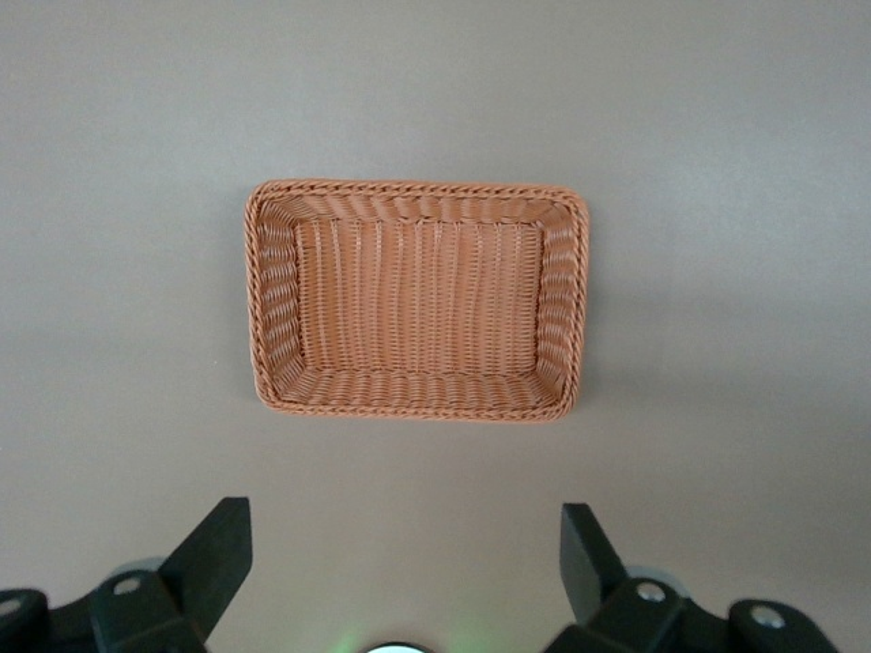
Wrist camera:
For a straight-on approach to the basket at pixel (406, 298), what lateral and vertical repositioning does the gripper need first, in cm? Answer in a sentence.
=> Depth aside, aligning with the basket needs a move of 2.8 centimeters to the left and 6.2 centimeters up.
Compute the depth of the basket in camera coordinates. Give it in cm. Tell me briefly.
=> The camera is separated from the basket by 59.9 centimeters.
